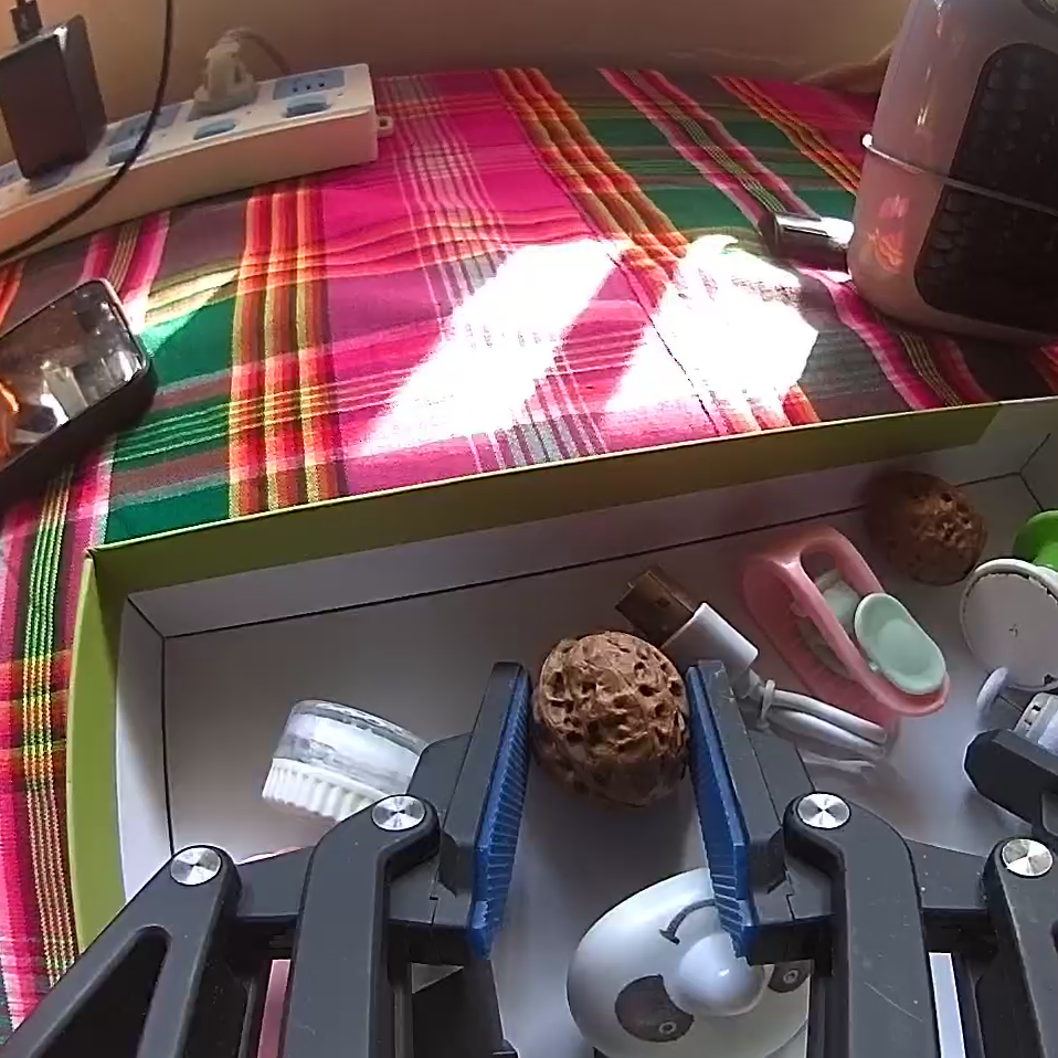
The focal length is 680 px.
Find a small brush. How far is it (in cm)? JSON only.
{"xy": [341, 757], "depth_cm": 9.3}
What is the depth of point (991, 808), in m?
0.124
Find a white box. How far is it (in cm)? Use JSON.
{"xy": [341, 520], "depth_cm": 11.2}
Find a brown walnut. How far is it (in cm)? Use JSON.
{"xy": [610, 713], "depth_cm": 10.4}
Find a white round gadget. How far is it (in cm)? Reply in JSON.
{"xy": [675, 982], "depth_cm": 8.3}
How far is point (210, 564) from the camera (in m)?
0.109
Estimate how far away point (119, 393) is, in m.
0.151
